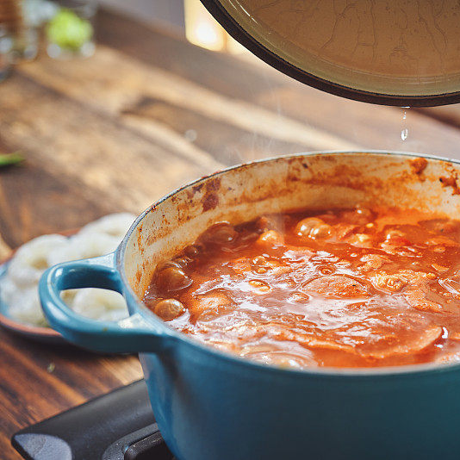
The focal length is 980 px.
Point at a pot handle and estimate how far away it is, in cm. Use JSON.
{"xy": [88, 327], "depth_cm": 47.3}
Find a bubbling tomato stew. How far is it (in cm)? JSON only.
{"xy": [354, 289], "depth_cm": 58.5}
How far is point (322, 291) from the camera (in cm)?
58.4
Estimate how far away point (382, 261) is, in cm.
62.9
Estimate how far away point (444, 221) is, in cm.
67.4
